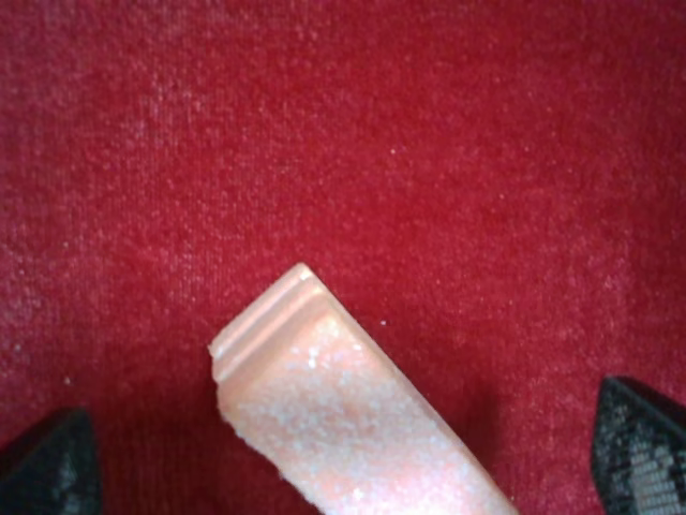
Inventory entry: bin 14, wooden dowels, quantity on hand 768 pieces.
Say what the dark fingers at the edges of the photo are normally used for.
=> Gripping and picking up objects.
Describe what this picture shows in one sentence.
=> A pale pinkish-orange block with a ridged end lies on a red fabric surface, with dark gripper fingertips at the lower left and right edges.
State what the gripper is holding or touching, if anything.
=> The gripper doesn't appear to be holding anything; its fingers are open.
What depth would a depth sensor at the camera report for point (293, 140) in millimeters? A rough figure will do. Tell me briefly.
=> The range from the camera to point (293, 140) is 135 millimetres.
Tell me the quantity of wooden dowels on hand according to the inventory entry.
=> There are 768 pieces of wooden dowels on hand.
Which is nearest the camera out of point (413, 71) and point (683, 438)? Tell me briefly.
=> Of point (413, 71) and point (683, 438), the shallower in depth is point (683, 438).
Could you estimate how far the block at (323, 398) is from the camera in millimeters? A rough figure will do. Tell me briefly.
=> The distance between the lens and the block at (323, 398) is 113 millimetres.
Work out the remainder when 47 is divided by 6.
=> The remainder is 5.
